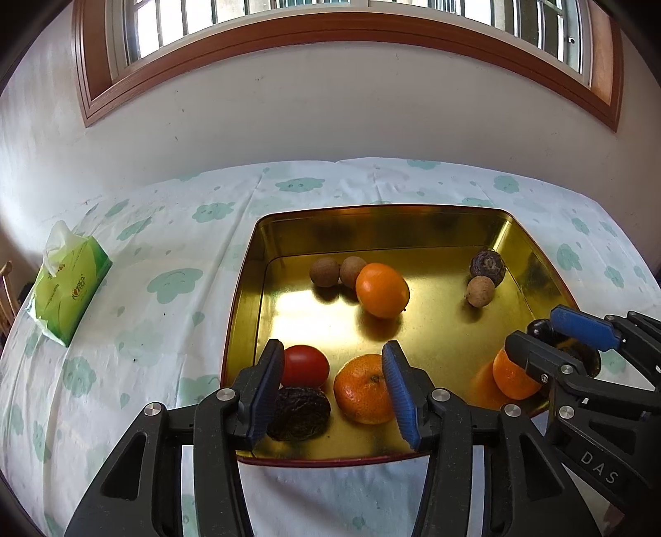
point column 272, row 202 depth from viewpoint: 31cm
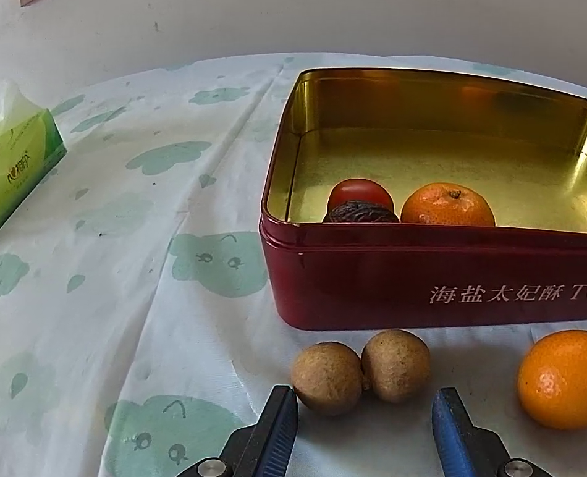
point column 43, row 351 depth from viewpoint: 15cm
